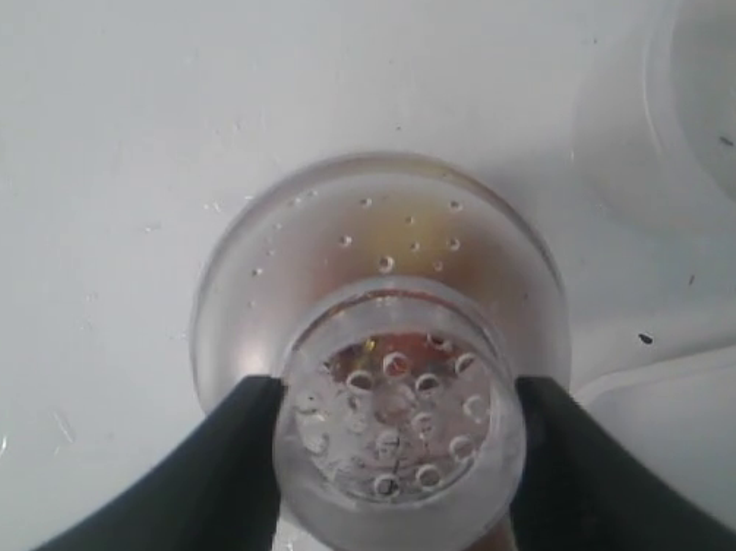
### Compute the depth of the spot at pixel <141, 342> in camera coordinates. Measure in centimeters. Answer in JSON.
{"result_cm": 33.8}

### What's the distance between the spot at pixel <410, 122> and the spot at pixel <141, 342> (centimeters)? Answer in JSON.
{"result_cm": 16.0}

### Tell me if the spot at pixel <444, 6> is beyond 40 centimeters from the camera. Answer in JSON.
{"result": false}

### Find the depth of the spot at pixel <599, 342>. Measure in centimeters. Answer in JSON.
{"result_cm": 32.0}

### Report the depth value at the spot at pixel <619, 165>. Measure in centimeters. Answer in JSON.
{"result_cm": 31.4}

